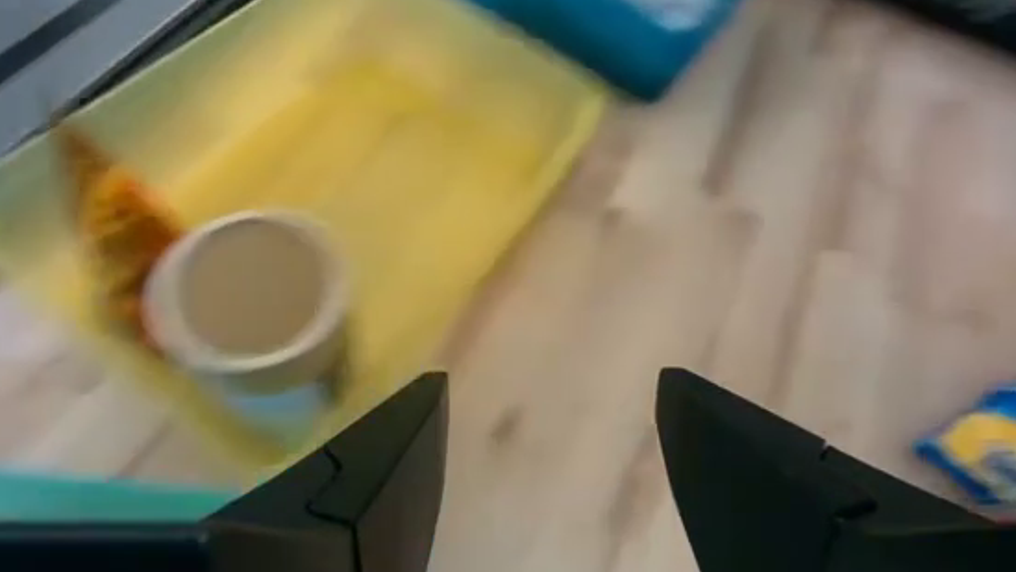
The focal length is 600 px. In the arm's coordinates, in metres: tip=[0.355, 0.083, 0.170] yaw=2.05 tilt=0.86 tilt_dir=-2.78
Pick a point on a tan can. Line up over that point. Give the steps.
Tan can: pixel (250, 306)
Where the gripper would land: (469, 528)
Gap right in the image: about -0.080 m
Gap up in the image: about 0.050 m
Image right, in the arm's axes = (cos(yaw), sin(yaw)) = (cos(2.05), sin(2.05)) = (-0.461, 0.887)
Image up, in the arm's axes = (-sin(yaw), cos(yaw)) = (-0.887, -0.461)
Move = gap right * image right + gap up * image up = -0.080 * (-0.461, 0.887) + 0.050 * (-0.887, -0.461) = (-0.007, -0.094) m
Target = tip + move = (0.355, 0.083) + (-0.007, -0.094) = (0.348, -0.011) m
Length of the move = sqrt((-0.007)^2 + (-0.094)^2) = 0.094 m
Lined up before the move (within 0.02 m)? 0.094 >= 0.02, so no
